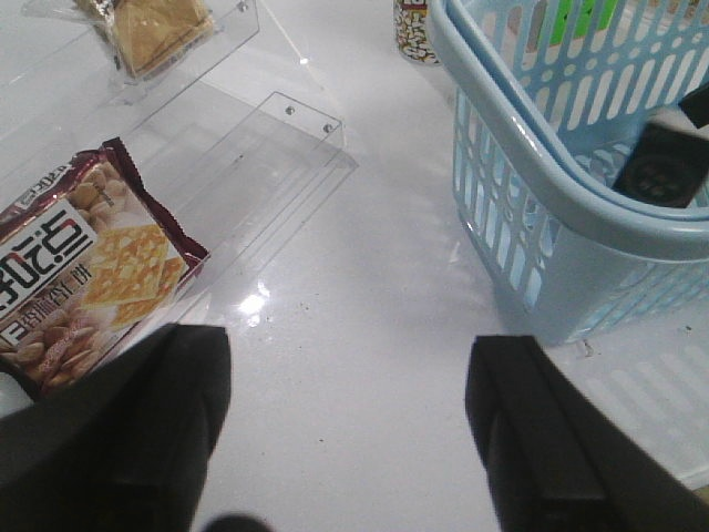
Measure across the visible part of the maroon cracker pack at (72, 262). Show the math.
Actual span ≈ 11.0 cm
Edge pixels: (17, 198), (128, 329)
Span in pixels = √((128 − 17)² + (329 − 198)²) = 172 px
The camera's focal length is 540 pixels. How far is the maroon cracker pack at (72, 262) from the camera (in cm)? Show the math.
Depth = focal length × actual span / span in pixels = 540 × 11.0 / 172 = 34.5 cm
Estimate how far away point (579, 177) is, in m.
0.24
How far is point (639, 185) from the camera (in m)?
0.37
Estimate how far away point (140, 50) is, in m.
0.39
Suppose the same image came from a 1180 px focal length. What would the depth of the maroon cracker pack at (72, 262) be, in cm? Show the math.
Depth = focal length × actual span / span in pixels = 1180 × 11.0 / 172 = 75.5 cm
